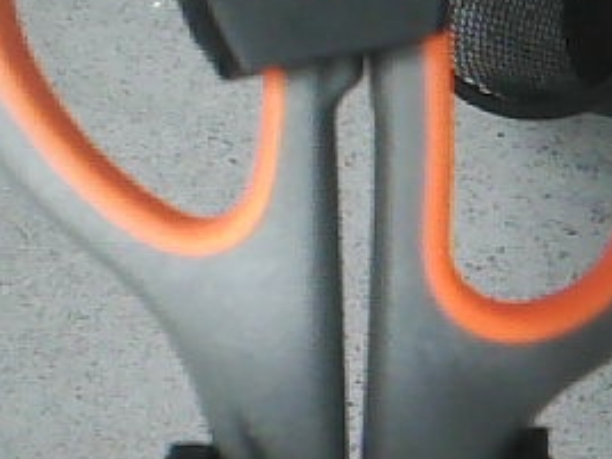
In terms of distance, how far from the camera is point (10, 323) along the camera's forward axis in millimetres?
572

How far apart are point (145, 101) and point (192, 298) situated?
1.372 ft

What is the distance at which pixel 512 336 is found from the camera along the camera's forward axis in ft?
0.343

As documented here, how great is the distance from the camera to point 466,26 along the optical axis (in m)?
0.310

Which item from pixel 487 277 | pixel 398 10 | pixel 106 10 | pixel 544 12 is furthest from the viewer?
pixel 106 10

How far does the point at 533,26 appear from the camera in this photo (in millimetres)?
339

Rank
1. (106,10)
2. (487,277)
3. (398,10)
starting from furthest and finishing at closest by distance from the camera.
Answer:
(106,10) > (487,277) > (398,10)

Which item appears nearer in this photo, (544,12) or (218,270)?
(218,270)

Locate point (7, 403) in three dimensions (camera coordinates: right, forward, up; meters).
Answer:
(-0.148, 0.572, -0.086)

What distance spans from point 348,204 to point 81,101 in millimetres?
179

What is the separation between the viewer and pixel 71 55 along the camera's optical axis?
1.793 feet

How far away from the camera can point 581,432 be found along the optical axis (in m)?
0.375

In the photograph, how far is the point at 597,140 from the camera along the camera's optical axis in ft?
1.221

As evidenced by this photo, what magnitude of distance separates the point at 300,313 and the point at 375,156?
0.64 inches

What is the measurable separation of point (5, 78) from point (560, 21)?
0.271 meters

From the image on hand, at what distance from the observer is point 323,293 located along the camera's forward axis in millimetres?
105

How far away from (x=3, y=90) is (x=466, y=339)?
49 mm

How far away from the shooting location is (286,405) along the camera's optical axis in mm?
108

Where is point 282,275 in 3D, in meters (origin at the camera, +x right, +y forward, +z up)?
(-0.002, 0.104, -0.004)

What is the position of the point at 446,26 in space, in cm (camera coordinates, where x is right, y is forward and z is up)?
(1.3, 10.0, 1.8)

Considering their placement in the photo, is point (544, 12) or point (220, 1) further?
point (544, 12)

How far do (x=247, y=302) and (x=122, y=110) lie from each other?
430 millimetres

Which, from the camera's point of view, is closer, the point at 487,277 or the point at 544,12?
the point at 544,12
